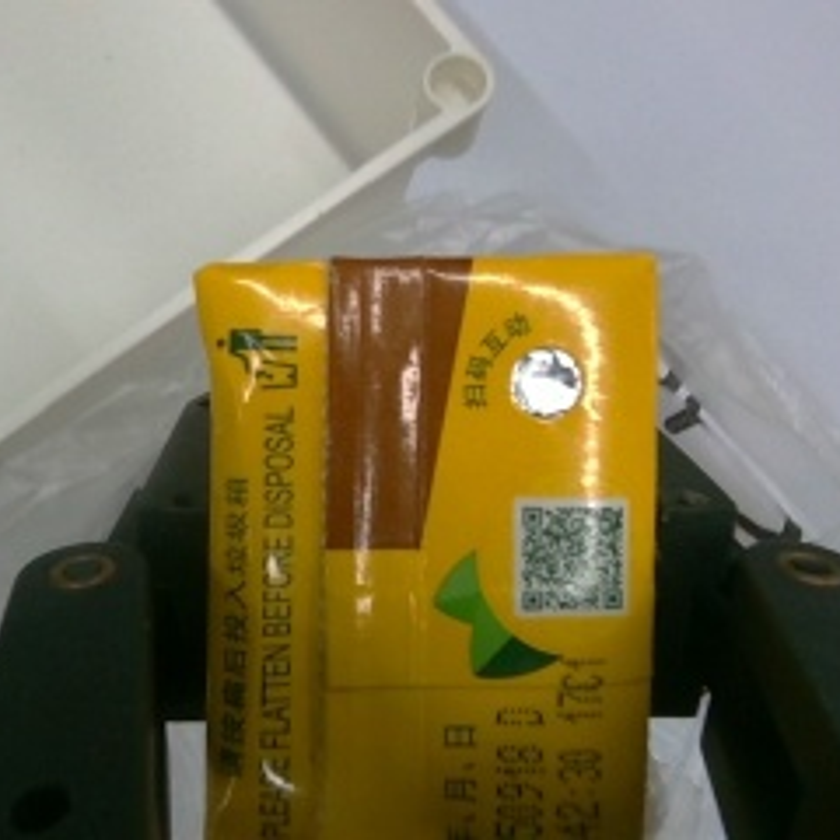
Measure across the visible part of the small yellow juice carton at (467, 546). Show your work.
Physical size ≈ 4.3 cm
Opposite edges: (211, 546), (656, 546)
Size in pixels = 656 - 211 = 445 px
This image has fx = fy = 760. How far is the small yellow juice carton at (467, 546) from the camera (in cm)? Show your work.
Distance = focal length × physical size / size in pixels = 760 × 4.3 / 445 = 7.3 cm
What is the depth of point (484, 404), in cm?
7.3
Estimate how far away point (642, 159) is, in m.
0.285
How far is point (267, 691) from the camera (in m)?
0.074
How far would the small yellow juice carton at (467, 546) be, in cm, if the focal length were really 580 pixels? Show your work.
Distance = focal length × physical size / size in pixels = 580 × 4.3 / 445 = 5.6 cm
